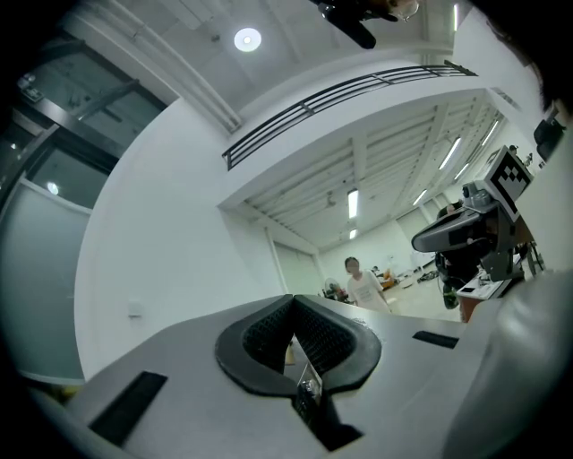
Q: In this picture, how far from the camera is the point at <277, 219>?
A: It's about 292.5 centimeters away.
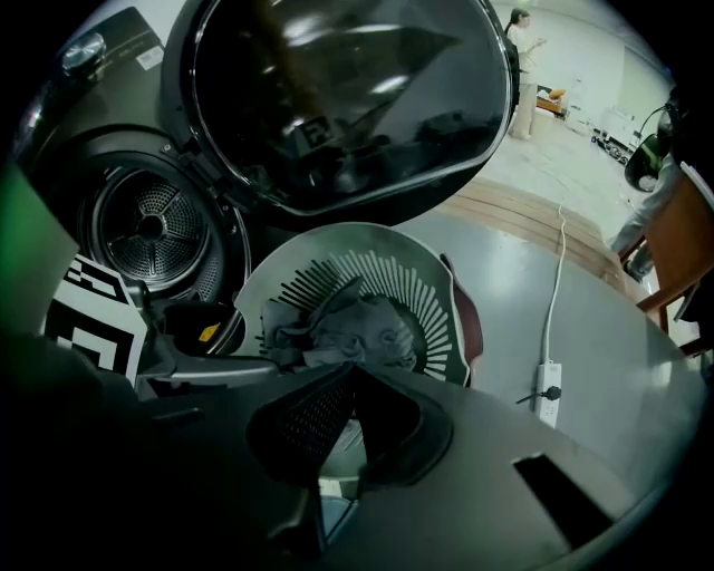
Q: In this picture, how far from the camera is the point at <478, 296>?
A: It's about 39.8 centimeters away.
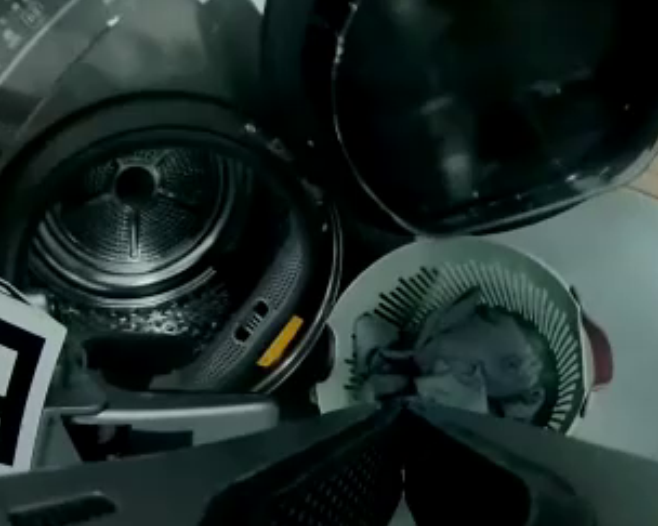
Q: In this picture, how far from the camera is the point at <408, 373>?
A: It's about 49.3 centimeters away.
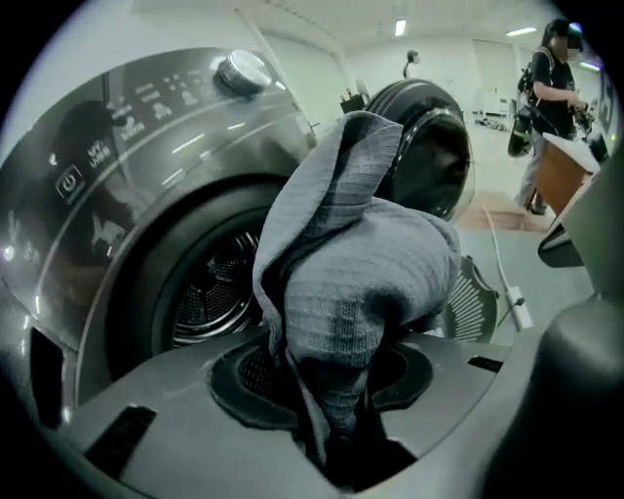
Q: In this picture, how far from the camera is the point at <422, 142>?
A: It's about 19.4 centimeters away.
